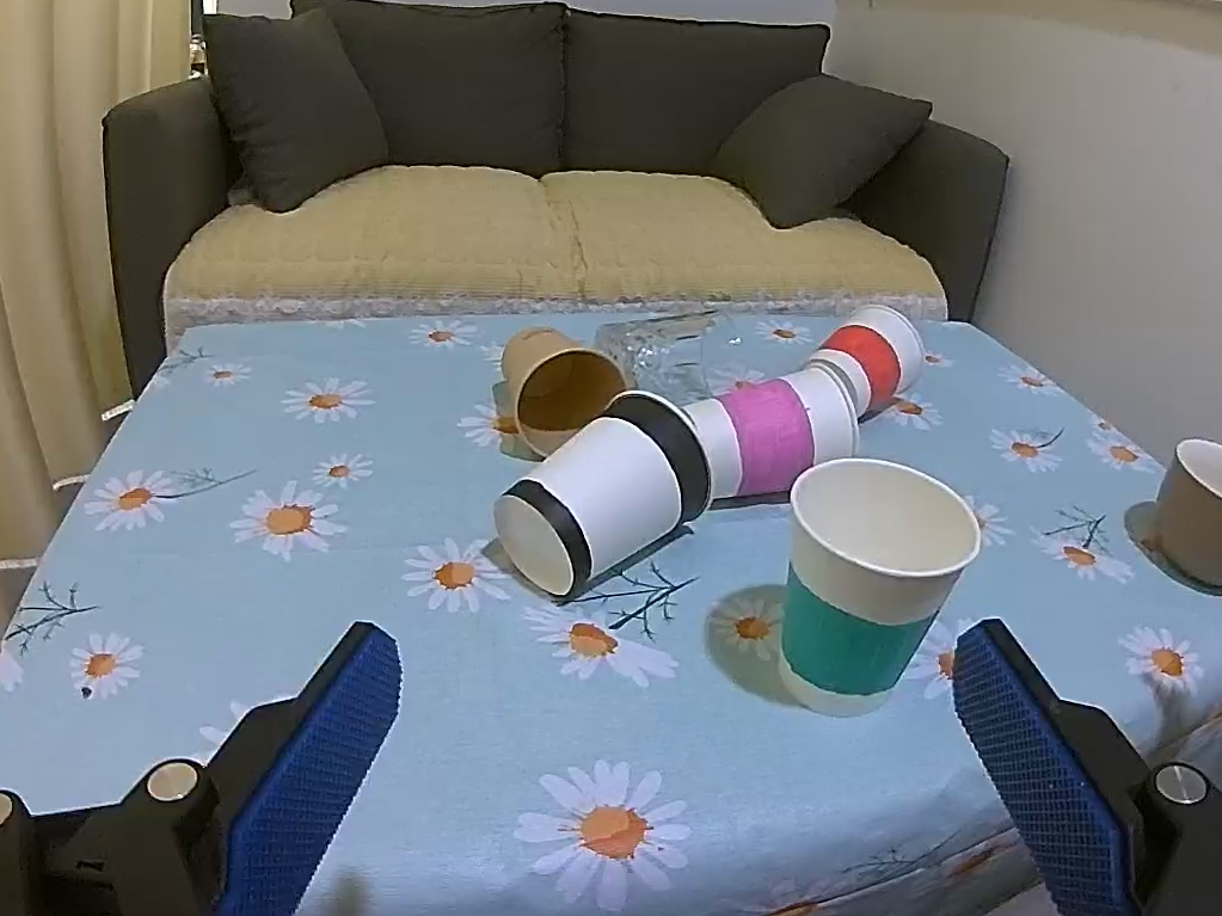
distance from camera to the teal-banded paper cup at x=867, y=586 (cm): 25
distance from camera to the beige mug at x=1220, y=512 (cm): 36
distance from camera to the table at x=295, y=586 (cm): 31
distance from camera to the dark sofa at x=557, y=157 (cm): 135
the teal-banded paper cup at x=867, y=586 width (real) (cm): 6
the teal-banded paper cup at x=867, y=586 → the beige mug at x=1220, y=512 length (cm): 29
